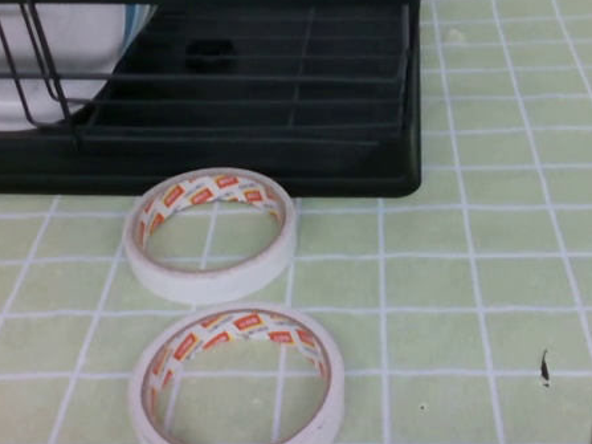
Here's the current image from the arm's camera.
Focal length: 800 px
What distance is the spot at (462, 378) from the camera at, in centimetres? 37.4 centimetres.
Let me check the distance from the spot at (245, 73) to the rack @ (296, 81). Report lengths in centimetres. 4.8 centimetres.
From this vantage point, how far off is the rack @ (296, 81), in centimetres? 52.5 centimetres.
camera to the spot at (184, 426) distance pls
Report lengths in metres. 0.360 metres.
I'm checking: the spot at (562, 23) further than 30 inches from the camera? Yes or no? No.
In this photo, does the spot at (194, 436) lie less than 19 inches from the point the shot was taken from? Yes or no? Yes.
